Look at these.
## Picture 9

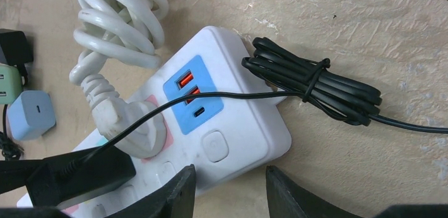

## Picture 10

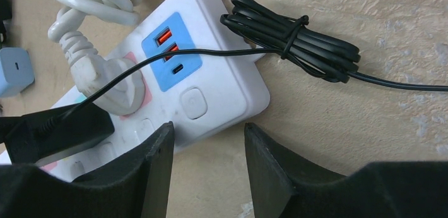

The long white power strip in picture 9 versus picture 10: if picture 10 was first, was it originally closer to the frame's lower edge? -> no
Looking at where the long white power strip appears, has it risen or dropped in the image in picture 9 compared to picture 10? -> dropped
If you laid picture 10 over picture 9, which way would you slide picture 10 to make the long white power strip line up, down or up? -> down
